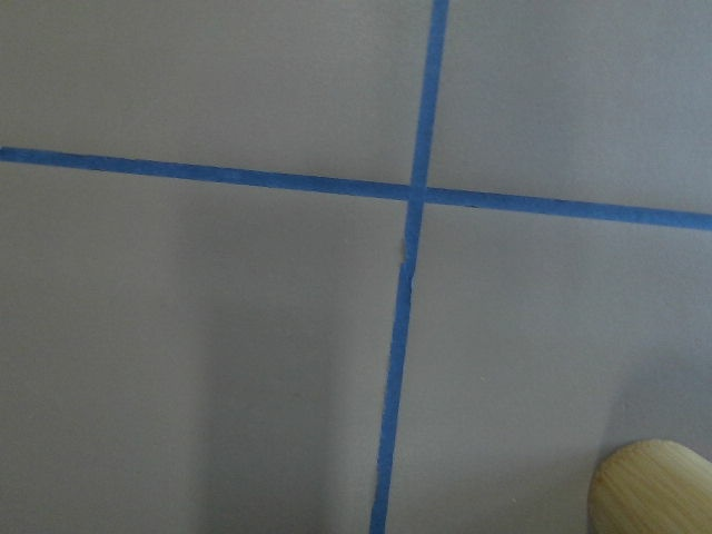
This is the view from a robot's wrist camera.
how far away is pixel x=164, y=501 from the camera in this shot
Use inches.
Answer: ~13.7 inches
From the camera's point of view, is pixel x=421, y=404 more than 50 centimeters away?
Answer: No
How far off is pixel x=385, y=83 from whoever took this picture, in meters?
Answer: ~0.324 meters
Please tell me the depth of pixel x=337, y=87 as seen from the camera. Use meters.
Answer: ~0.326 meters
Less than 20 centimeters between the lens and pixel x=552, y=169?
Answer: No
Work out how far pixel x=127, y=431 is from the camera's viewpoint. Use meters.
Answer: ~0.348 meters
